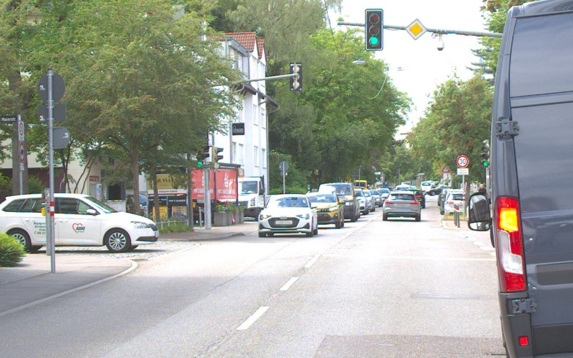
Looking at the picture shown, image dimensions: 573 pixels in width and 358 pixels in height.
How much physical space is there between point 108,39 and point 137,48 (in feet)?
3.53

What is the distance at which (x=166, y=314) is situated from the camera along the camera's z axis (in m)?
18.6

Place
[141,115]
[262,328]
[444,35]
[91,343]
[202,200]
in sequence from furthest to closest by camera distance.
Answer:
[202,200], [141,115], [444,35], [262,328], [91,343]

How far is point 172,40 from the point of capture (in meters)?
45.1

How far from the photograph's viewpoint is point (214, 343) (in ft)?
48.0

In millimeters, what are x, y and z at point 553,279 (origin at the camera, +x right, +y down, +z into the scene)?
(1641, 616, 8809)

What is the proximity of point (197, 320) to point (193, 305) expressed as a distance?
2109mm

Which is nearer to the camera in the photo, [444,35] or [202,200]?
[444,35]

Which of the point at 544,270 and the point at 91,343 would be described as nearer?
the point at 544,270

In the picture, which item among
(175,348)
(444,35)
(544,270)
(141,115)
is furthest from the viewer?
(141,115)

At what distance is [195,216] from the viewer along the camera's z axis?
168ft

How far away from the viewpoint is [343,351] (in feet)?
46.2

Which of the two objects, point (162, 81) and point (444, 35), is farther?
point (162, 81)

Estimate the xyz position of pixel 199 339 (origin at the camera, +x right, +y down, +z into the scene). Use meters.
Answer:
(-0.93, 1.70, 15.32)

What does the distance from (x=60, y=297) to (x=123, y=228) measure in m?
13.3

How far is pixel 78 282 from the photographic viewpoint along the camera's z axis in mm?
24373

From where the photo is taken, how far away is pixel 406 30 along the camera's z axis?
119 ft

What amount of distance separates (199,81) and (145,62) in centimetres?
177

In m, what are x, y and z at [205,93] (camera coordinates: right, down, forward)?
(-2.54, -2.66, 44.78)

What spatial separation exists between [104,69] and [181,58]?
3.72 meters

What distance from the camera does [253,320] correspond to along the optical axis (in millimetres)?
17252

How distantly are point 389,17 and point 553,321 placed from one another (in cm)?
2760

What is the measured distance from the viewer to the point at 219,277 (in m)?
25.7
